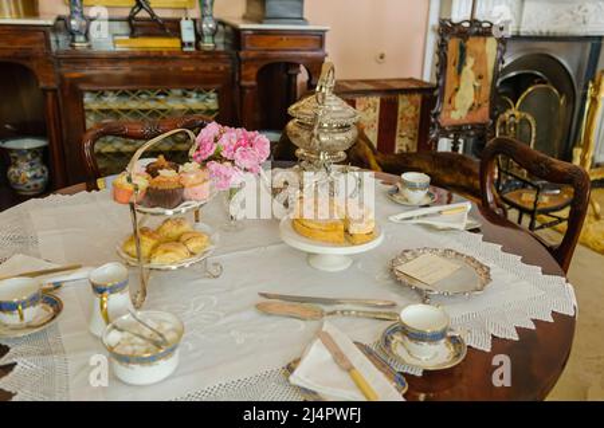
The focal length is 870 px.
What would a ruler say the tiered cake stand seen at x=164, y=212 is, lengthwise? Around 0.32 m long.
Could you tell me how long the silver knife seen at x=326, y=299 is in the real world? My estimate is 0.25 m.
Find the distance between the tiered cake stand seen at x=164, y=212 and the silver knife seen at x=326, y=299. 0.33 m
